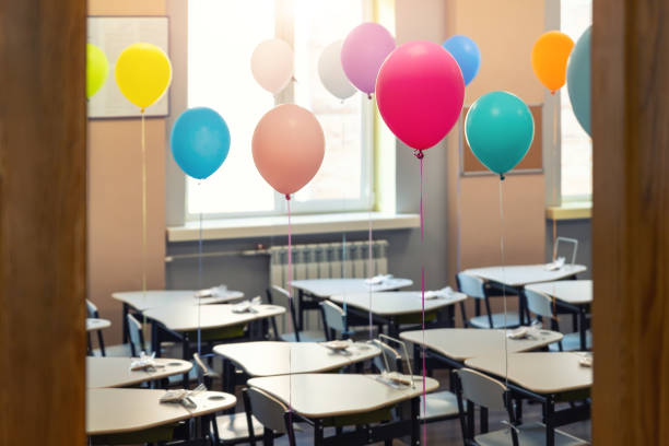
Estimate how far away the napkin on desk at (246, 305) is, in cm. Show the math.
Opposite edges: (232, 311), (261, 300)
Real span ≈ 22.3 cm
Span in pixels = sqrt((261 - 232)^2 + (311 - 300)^2) = 31 px
Focal length ≈ 770 px
Distance from the camera = focal length * real span / span in pixels = 770 * 22.3 / 31 = 553.9 cm
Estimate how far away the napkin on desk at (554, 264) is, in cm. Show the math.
Opposite edges: (546, 269), (565, 258)
Real span ≈ 19.6 cm
Span in pixels = sqrt((565 - 546)^2 + (269 - 258)^2) = 22 px
Distance from the camera = focal length * real span / span in pixels = 770 * 19.6 / 22 = 686.0 cm
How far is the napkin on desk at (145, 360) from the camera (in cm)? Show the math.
Opposite edges: (130, 363), (164, 365)
Real span ≈ 18.7 cm
Span in pixels = sqrt((164 - 130)^2 + (365 - 363)^2) = 34 px
Distance from the camera = focal length * real span / span in pixels = 770 * 18.7 / 34 = 423.5 cm
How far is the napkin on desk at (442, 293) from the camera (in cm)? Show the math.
Opposite edges: (423, 296), (464, 294)
Real span ≈ 30.7 cm
Span in pixels = sqrt((464 - 423)^2 + (296 - 294)^2) = 41 px
Distance from the camera = focal length * real span / span in pixels = 770 * 30.7 / 41 = 576.6 cm
